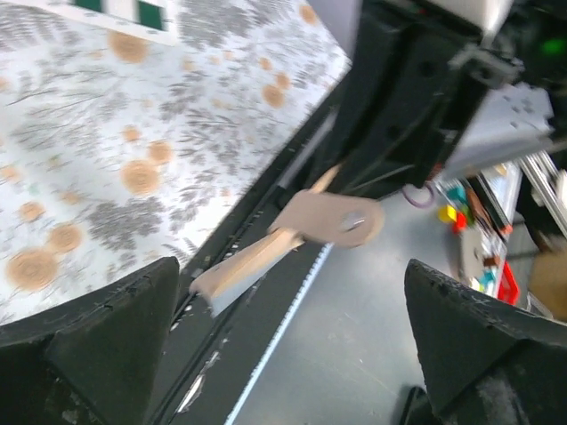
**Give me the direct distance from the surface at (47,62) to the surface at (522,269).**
325.5 centimetres.

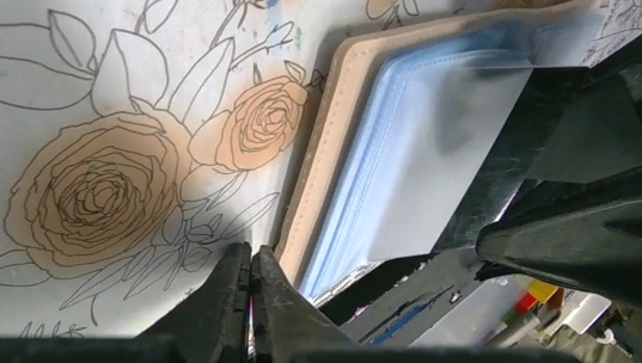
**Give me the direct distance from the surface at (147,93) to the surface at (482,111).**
11.8 centimetres.

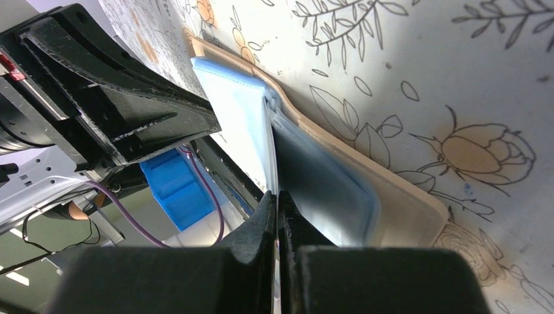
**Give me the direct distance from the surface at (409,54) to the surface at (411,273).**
5.3 centimetres.

